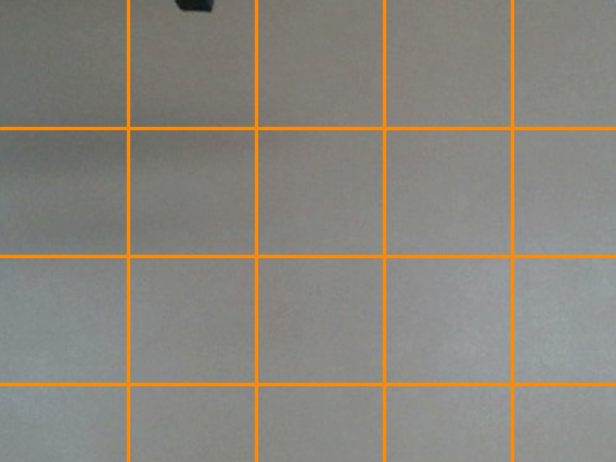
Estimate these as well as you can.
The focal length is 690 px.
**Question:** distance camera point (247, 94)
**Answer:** 605 mm

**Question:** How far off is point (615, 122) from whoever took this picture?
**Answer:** 588 mm

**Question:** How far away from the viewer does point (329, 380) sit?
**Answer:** 584 mm

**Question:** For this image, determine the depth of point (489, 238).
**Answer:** 586 mm

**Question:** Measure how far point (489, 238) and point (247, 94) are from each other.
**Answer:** 246 mm

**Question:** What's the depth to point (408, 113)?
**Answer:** 597 mm

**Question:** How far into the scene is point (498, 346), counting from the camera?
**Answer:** 579 mm

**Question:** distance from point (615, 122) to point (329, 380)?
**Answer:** 340 mm

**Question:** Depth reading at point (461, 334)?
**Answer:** 582 mm

